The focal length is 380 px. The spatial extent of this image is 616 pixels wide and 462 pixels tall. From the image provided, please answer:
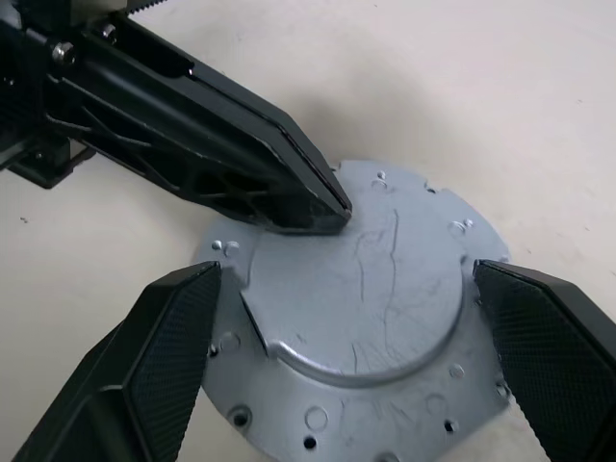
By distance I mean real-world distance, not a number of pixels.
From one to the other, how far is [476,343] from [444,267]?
20mm

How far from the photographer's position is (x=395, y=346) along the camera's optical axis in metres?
0.091

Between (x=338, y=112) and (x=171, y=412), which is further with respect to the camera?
(x=338, y=112)

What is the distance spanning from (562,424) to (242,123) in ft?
0.274

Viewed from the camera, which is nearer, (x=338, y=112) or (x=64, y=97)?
(x=64, y=97)

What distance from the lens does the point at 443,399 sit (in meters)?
0.087

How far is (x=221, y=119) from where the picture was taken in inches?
3.25

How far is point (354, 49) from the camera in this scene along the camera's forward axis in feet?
0.720

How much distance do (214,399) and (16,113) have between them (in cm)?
7.6

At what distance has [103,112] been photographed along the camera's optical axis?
0.264ft

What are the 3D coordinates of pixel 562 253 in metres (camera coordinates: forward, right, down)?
(0.148, 0.099, 0.009)

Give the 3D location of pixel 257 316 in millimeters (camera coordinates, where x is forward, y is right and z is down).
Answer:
(95, -12, 21)

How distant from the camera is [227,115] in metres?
0.084

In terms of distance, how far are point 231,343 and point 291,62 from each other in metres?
0.169

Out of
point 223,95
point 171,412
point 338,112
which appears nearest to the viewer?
point 171,412

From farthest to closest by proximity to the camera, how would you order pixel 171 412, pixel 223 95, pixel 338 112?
pixel 338 112 > pixel 223 95 > pixel 171 412

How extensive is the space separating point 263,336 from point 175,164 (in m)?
0.045

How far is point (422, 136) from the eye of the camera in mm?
181

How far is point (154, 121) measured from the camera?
0.265 feet

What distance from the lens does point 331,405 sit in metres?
0.086

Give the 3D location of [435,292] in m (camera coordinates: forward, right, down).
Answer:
(0.099, 0.033, 0.016)

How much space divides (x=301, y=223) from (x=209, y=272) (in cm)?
2.8

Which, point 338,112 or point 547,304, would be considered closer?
point 547,304
